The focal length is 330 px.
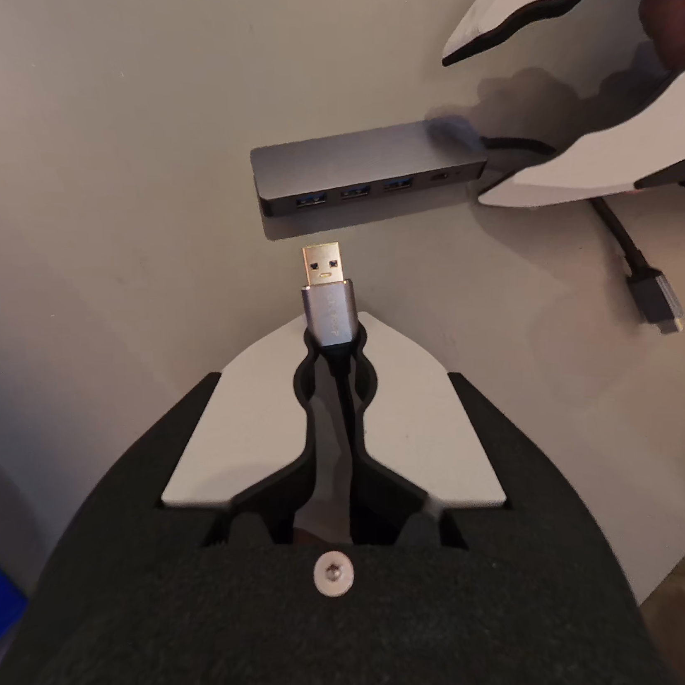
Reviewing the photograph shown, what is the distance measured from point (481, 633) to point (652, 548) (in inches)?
7.66

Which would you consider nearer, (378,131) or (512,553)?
(512,553)

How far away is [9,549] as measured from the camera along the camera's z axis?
0.135 m

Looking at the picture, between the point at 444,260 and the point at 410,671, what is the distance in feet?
0.498

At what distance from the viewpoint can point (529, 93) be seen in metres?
0.171

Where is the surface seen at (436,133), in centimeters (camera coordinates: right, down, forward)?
(4.3, -9.5, 15.2)

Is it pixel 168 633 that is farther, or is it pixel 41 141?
pixel 41 141

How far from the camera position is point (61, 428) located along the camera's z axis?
13.9cm

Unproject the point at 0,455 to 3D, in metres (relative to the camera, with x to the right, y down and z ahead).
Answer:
(-0.141, 0.046, 0.136)

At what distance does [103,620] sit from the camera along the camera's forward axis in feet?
0.145

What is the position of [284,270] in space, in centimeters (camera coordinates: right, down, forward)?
(-2.7, -3.4, 15.3)

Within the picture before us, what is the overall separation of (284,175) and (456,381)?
0.110 m

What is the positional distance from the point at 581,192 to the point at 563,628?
0.145 meters

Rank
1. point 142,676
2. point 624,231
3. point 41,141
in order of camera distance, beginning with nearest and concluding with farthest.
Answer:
1. point 142,676
2. point 41,141
3. point 624,231

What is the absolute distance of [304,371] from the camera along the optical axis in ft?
0.320

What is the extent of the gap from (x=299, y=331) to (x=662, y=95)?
0.463ft

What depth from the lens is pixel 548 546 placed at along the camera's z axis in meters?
0.056

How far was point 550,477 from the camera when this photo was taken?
67 millimetres

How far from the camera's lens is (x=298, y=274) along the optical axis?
0.506 feet

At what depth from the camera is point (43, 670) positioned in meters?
0.043

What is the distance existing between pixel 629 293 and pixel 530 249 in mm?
57

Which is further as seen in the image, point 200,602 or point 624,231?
point 624,231

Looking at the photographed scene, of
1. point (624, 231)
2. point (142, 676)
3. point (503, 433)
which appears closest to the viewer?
point (142, 676)
